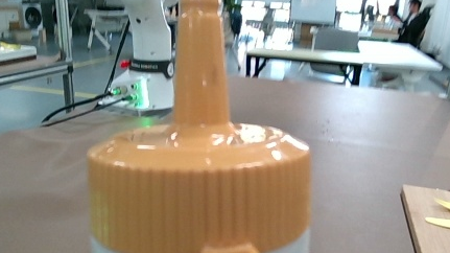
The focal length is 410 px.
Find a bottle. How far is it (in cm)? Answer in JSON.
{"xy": [202, 194], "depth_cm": 6.7}
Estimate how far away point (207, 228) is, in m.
0.068
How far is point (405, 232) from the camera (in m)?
0.627
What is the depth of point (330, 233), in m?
0.611
